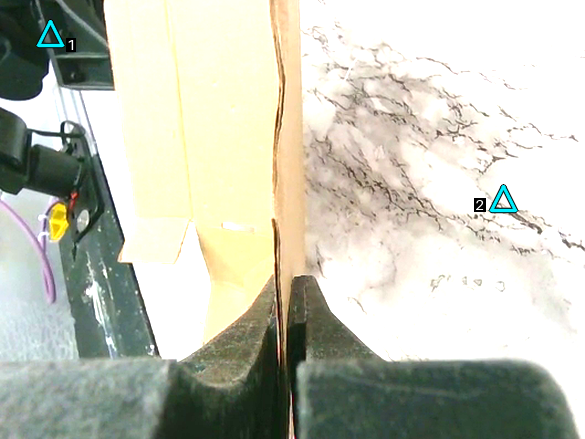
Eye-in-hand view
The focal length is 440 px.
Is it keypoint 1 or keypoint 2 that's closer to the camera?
Keypoint 2

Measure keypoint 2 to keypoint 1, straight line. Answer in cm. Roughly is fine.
About 34 cm

